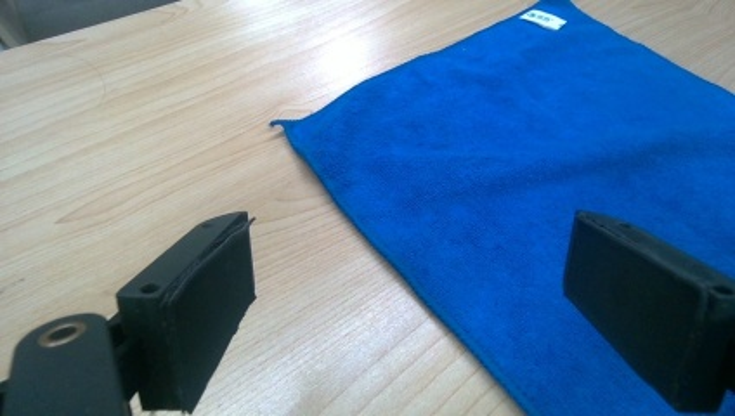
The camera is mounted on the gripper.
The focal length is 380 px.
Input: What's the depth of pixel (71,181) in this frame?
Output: 214 mm.
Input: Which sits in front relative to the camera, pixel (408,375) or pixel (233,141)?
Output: Pixel (408,375).
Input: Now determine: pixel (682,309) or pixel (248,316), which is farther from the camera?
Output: Pixel (248,316).
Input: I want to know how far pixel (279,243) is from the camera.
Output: 197 mm.
